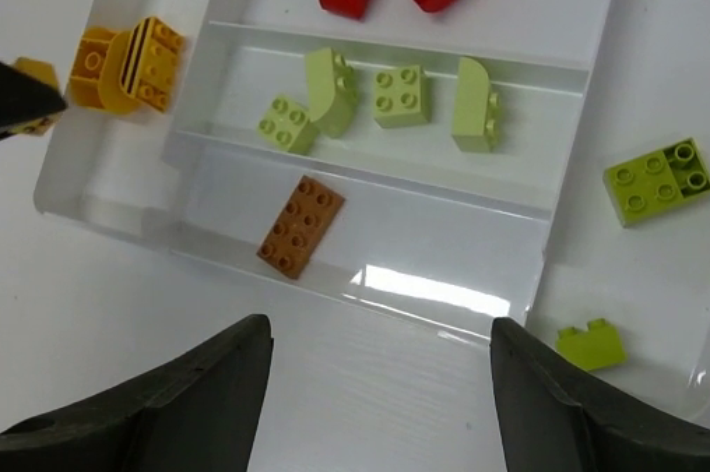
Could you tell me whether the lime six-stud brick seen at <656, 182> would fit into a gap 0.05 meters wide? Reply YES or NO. YES
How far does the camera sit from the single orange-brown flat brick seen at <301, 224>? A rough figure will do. ~36 centimeters
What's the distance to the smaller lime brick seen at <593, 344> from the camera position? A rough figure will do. ~28 centimeters
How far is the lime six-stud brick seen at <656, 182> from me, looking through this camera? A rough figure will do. ~29 centimeters
